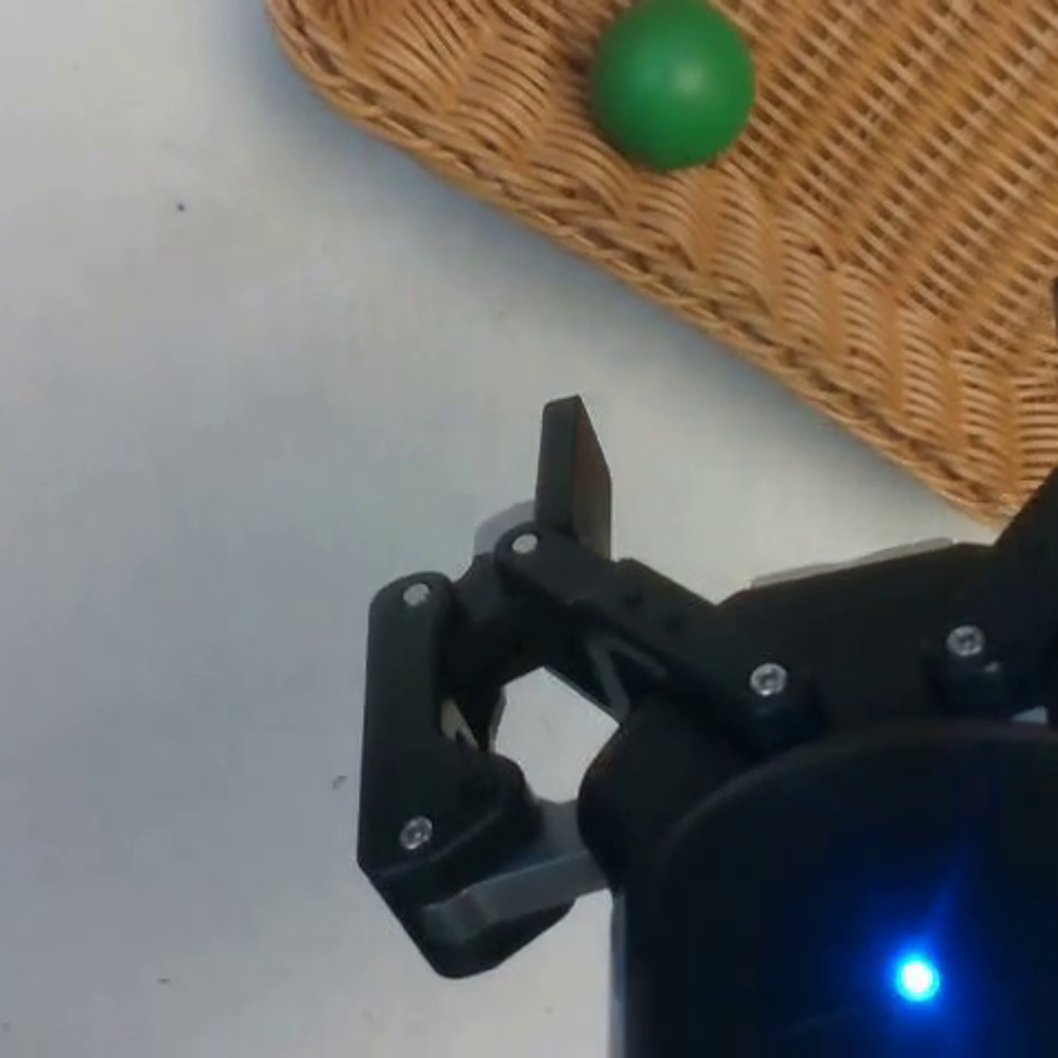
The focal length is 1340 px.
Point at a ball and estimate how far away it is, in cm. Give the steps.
Position in the image: (673, 84)
Opposite edges: (589, 87), (754, 87)
Span in pixels = 754 - 589 = 165 px
Actual span ≈ 4.4 cm
Distance = focal length · actual span / span in pixels = 1340 · 4.4 / 165 = 35.7 cm
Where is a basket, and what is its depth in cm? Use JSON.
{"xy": [915, 287], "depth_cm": 41.7}
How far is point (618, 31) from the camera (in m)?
0.352
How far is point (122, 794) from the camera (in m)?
0.509
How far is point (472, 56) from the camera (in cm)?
36.4
